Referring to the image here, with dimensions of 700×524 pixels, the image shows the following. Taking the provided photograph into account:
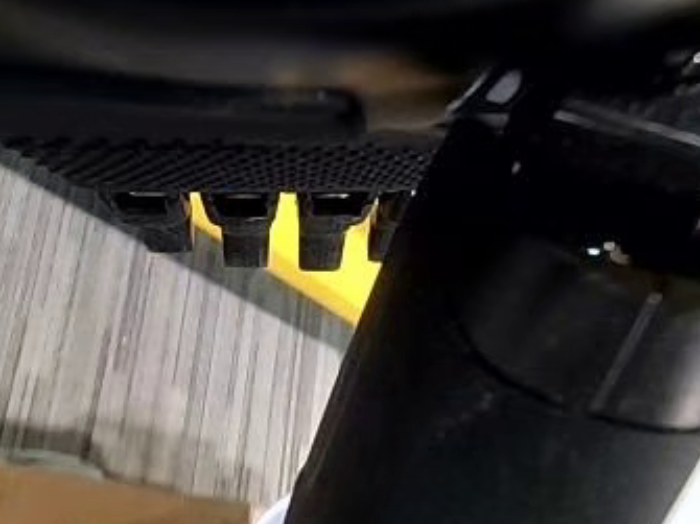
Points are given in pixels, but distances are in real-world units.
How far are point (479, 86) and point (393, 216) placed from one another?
7.6 centimetres

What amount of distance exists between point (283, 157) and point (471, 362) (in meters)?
0.04

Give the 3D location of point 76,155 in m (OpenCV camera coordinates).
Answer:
(-0.037, -0.014, 0.083)

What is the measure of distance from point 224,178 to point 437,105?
3.8 cm

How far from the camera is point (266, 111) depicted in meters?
0.06

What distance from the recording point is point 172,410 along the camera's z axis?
0.76 metres

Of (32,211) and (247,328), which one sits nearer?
(32,211)

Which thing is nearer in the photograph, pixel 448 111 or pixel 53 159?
pixel 448 111

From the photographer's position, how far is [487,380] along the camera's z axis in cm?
6.5

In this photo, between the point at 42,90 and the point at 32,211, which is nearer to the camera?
the point at 42,90

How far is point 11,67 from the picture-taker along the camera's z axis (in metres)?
0.06

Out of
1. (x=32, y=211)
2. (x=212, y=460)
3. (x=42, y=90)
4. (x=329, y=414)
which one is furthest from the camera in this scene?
(x=212, y=460)

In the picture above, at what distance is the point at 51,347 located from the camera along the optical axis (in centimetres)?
62.7

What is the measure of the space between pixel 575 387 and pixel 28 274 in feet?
2.15

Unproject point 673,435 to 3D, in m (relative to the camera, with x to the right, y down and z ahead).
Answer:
(0.032, 0.018, 0.065)

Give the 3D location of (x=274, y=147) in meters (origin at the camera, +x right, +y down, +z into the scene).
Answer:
(-0.009, -0.013, 0.075)

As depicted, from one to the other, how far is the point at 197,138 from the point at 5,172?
0.64m

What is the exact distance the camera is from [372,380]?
0.07 m

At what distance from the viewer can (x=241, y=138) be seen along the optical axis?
7.0 centimetres

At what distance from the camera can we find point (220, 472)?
31.98 inches

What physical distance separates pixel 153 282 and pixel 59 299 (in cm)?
13.3

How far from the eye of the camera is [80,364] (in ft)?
2.14

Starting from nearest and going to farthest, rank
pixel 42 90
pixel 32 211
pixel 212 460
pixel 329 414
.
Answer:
pixel 42 90 → pixel 329 414 → pixel 32 211 → pixel 212 460
